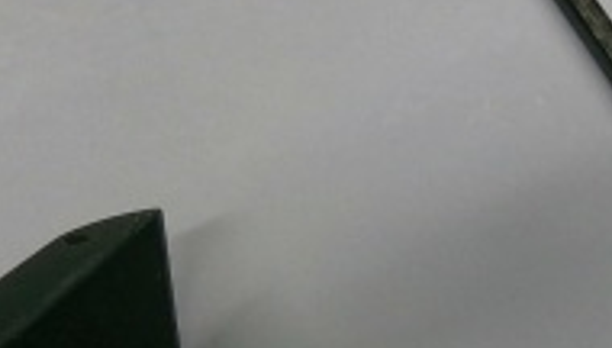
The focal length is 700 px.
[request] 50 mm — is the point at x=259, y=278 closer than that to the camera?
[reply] no
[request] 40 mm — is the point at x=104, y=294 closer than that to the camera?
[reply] no
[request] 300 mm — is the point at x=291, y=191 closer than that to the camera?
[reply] yes
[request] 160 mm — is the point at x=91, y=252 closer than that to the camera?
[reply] yes
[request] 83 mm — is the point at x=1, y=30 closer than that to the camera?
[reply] no
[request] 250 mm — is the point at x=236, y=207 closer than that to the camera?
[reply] yes
